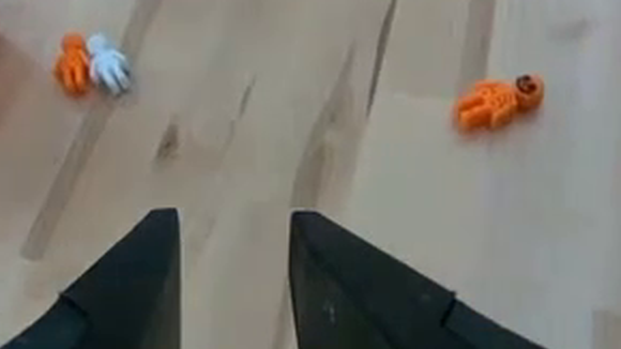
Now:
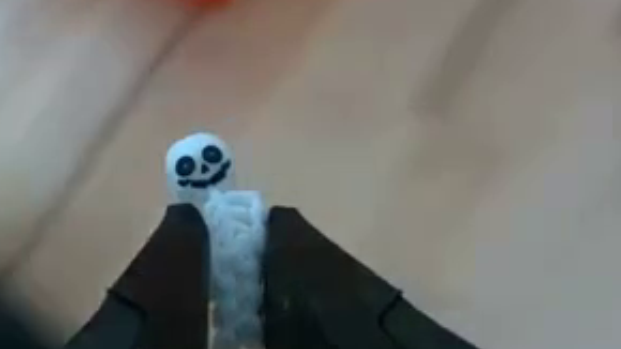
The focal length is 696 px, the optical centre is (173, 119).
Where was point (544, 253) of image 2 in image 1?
hidden
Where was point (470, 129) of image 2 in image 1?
[59, 258]
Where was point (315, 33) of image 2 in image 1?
out of view
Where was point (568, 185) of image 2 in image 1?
hidden
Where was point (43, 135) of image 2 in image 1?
out of view
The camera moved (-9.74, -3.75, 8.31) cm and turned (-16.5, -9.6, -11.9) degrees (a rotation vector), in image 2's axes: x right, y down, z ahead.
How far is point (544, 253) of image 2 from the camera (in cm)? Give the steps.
Same point in image 1: hidden, so can't triangulate
Depth by eye: about 20.6 cm
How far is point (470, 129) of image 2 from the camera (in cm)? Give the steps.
Same point in image 1: (59, 258)
Lens distortion: small
Corrected for the turn = (59, 258) rotated by (16.5, 9.6, 11.9) degrees = (172, 42)
Shift in x = 172 - 470 = -298 px
Pixels from centre = 172 - 173 = -1 px
Depth = (focal length * move right - pixels from centre * move ahead) / shift = (696 * (-9.74) - (-1) * 8.31) / (-298) = (-6779.04 - (-8.31)) / (-298) = -6770.73 / (-298) = 22.7 cm
